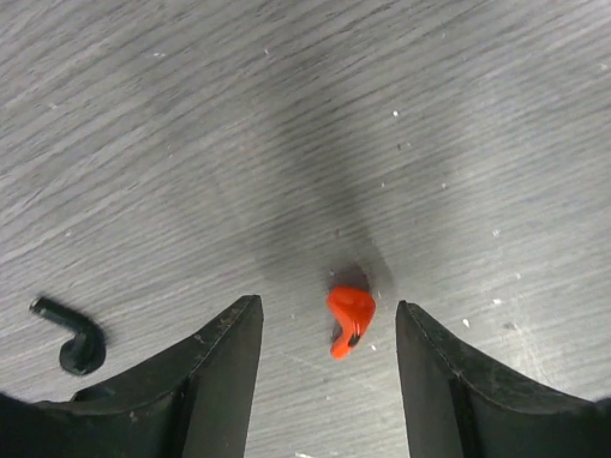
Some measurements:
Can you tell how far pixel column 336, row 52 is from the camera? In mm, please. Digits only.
122
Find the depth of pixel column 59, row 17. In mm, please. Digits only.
126
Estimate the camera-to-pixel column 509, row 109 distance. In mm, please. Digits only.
124
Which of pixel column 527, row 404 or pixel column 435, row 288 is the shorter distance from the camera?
pixel column 527, row 404
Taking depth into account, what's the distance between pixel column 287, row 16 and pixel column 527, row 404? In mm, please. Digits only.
102
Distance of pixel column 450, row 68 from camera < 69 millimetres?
nope
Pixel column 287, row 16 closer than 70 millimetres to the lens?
nope
